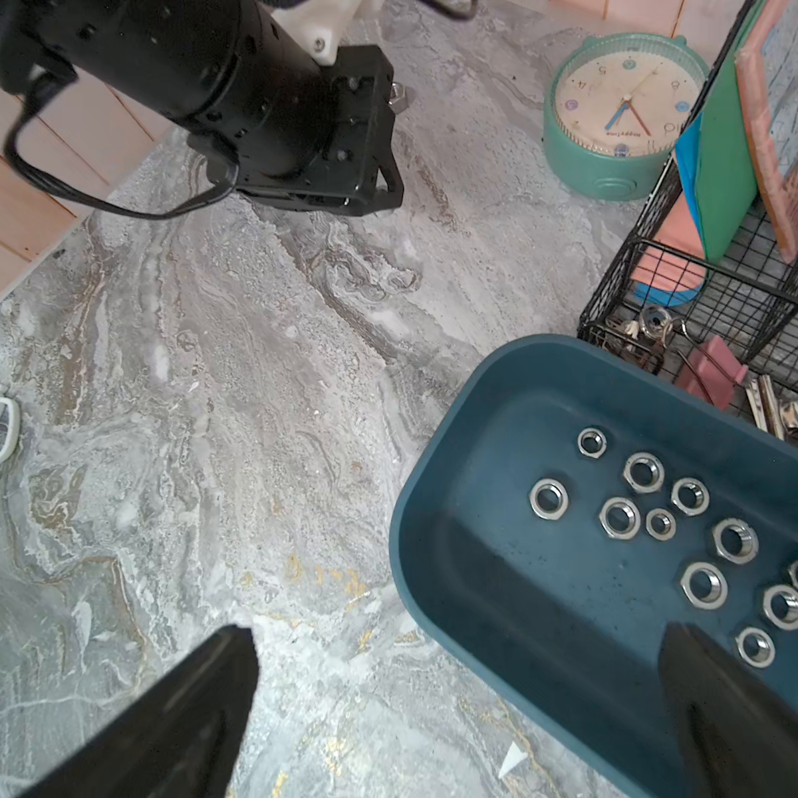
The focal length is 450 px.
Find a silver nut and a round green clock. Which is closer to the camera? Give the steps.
Silver nut: at (644, 461), depth ≈ 28.6 cm
Round green clock: at (622, 98), depth ≈ 34.8 cm
Comparison: 28.6 < 34.8
Answer: silver nut
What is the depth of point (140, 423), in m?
0.351
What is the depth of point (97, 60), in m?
0.144
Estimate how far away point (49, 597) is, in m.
0.317
